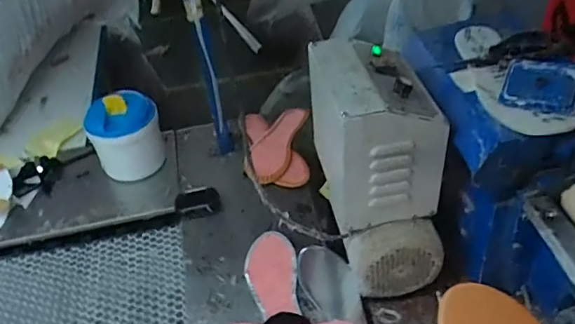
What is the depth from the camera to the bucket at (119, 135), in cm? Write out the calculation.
Edge pixels: (124, 89), (124, 182)
Actual size across the view ≈ 18.1 cm
Size in the image = 182 - 89 = 93 px
Focal length ≈ 510 px
Distance from the camera = focal length · actual size / size in the image = 510 · 18.1 / 93 = 99.3 cm
